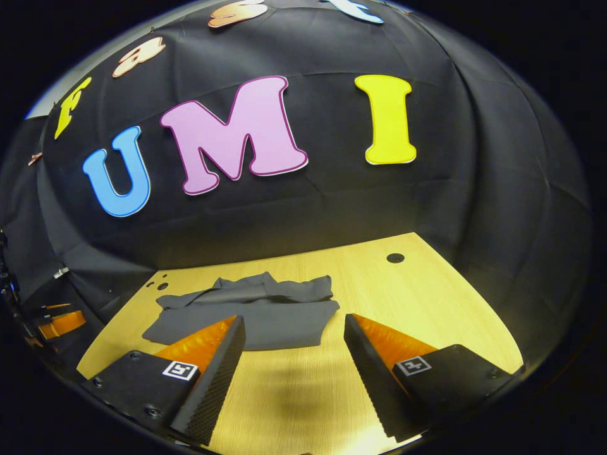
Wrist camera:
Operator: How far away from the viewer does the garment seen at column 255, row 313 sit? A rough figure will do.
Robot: The depth is 40 centimeters.
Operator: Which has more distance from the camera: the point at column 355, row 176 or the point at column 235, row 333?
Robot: Looks like the point at column 355, row 176.
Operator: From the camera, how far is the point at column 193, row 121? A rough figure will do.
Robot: About 40 centimeters.
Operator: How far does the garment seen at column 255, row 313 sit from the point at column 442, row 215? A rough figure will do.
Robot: Close to 69 centimeters.
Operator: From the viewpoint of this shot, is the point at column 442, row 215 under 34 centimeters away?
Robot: no
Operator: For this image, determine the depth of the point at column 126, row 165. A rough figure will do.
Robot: The point at column 126, row 165 sits about 42 centimeters away.
